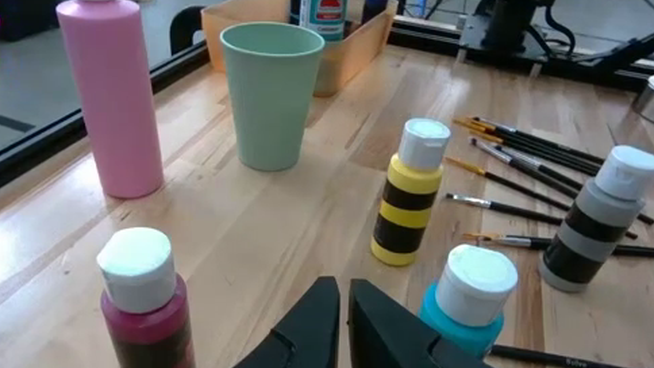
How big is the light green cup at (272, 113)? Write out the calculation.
Physical size ~ 12.6 cm
Opposite edges: (272, 23), (272, 169)
Apparent size = 169 - 23 = 146 px
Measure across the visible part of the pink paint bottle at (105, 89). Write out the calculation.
Physical size ~ 4.6 cm
Opposite edges: (81, 95), (149, 79)
Apparent size = sqrt((149 - 81)**2 + (95 - 79)**2) = 70 px
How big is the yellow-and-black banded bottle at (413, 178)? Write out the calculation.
Physical size ~ 10.1 cm
Opposite edges: (392, 264), (428, 119)
Apparent size = sqrt((428 - 392)**2 + (264 - 119)**2) = 149 px
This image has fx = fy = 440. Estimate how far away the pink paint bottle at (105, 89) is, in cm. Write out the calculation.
Depth = focal length * physical size / apparent size = 440 * 4.6 / 70 = 28.9 cm
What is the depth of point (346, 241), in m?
0.320
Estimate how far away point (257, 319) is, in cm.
26.2
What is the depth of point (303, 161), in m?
0.405
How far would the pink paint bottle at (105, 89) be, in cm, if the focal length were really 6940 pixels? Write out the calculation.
Depth = focal length * physical size / apparent size = 6940 * 4.6 / 70 = 456.1 cm
